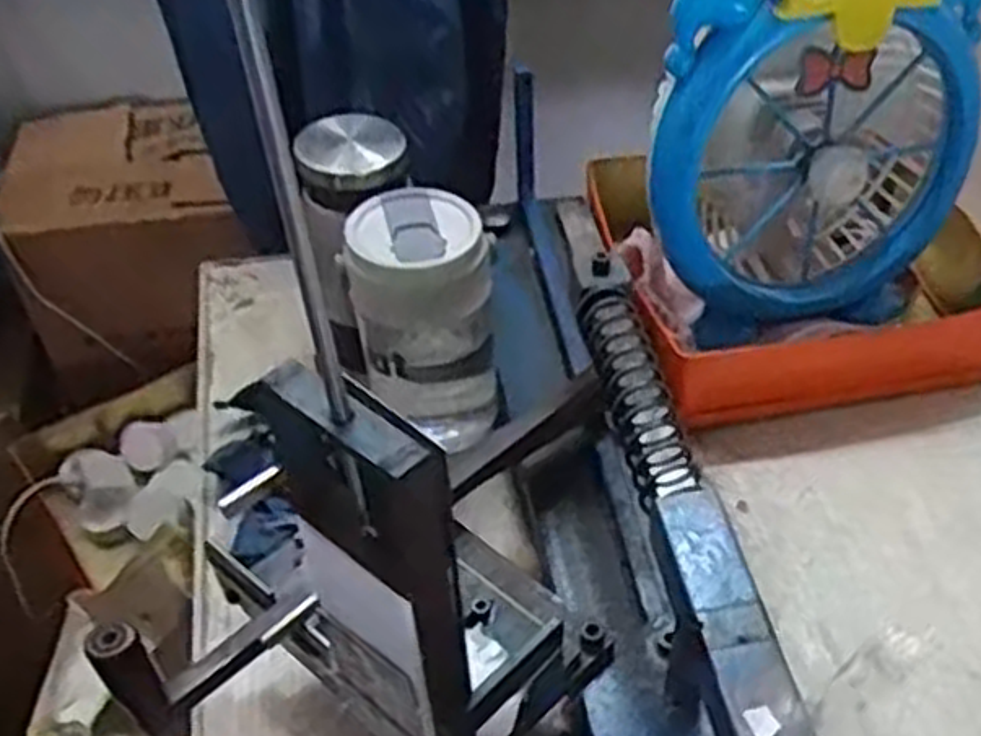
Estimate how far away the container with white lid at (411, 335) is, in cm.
63.7
